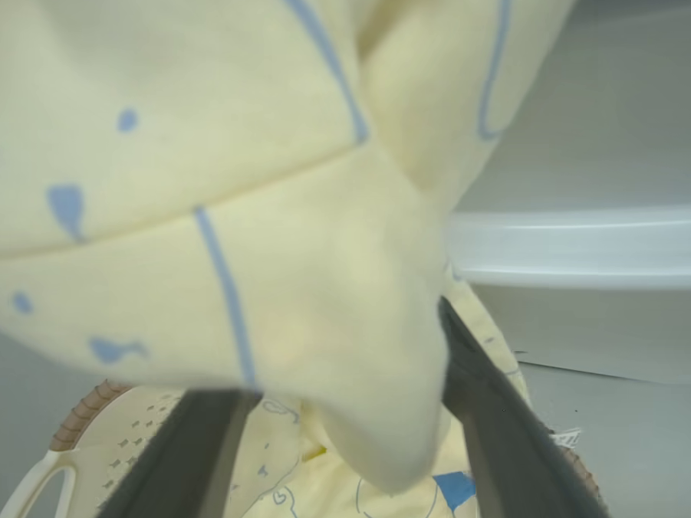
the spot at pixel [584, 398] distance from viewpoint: 0.352 metres
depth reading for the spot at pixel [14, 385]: 0.334 metres
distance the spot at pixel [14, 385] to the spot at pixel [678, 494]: 0.611 metres
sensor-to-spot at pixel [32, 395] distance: 0.334 metres
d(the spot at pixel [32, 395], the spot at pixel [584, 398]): 0.508 metres
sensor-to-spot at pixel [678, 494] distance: 0.328 metres
